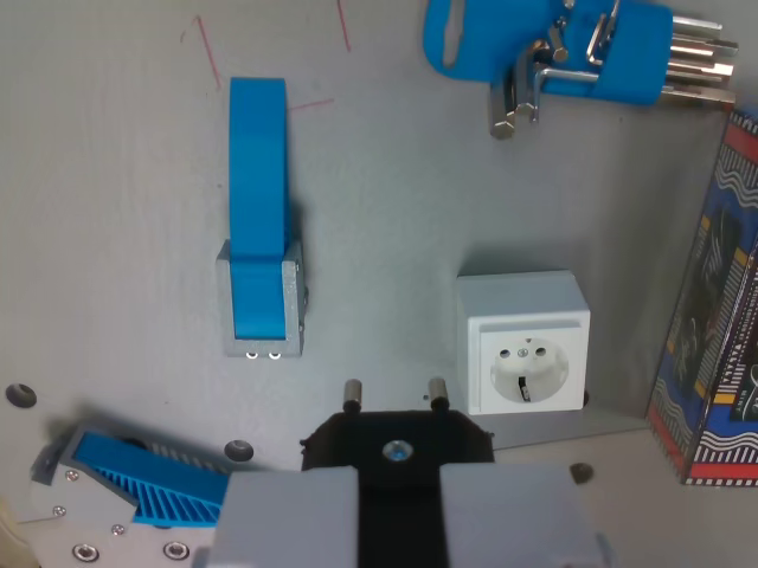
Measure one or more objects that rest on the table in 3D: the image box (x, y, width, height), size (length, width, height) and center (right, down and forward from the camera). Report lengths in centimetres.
1. white power socket: [457, 271, 133, 143], [6.4, 6.2, 5.0], [7.4, 3.0, 38.6] cm

